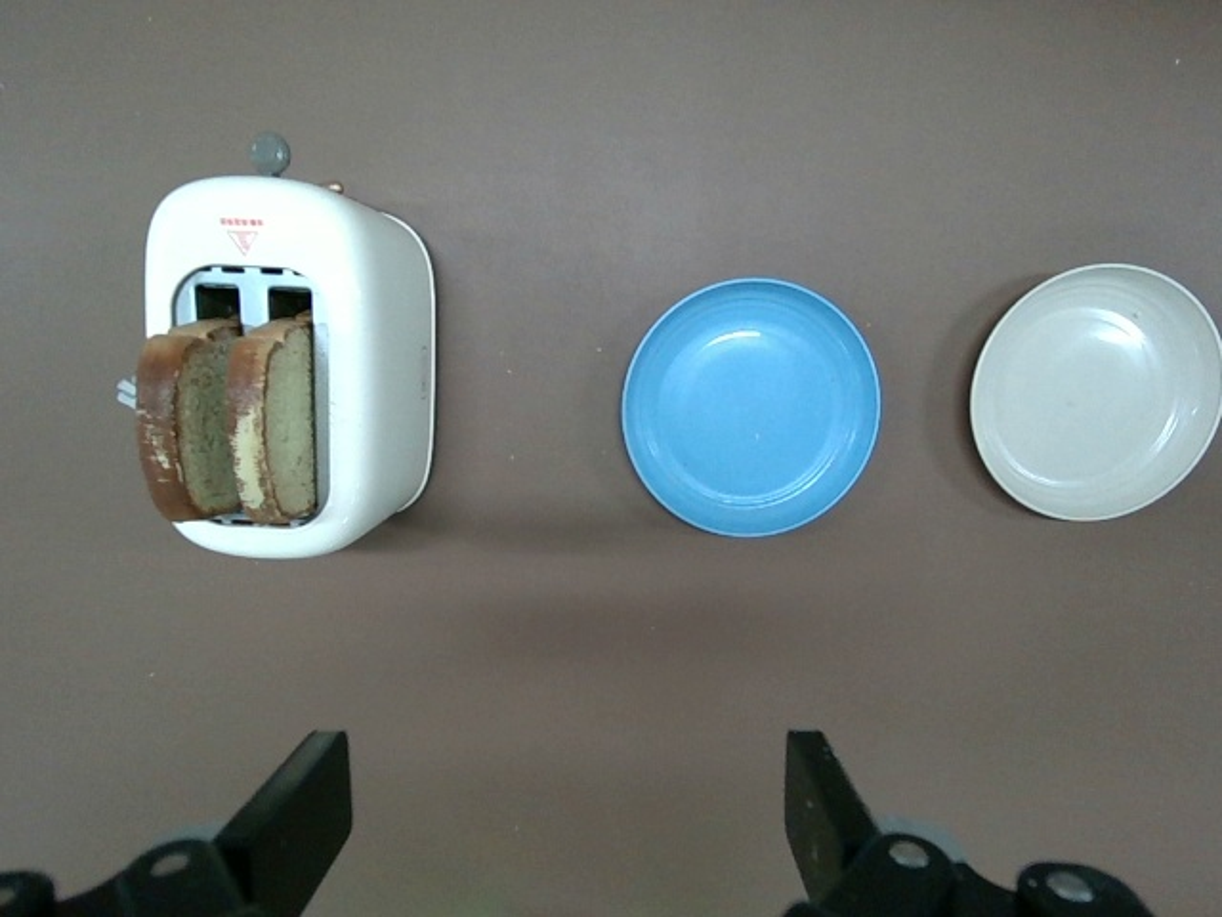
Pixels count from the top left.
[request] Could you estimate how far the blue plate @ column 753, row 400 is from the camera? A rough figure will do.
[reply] 58 centimetres.
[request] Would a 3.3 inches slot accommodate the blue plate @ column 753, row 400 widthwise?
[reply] Nope.
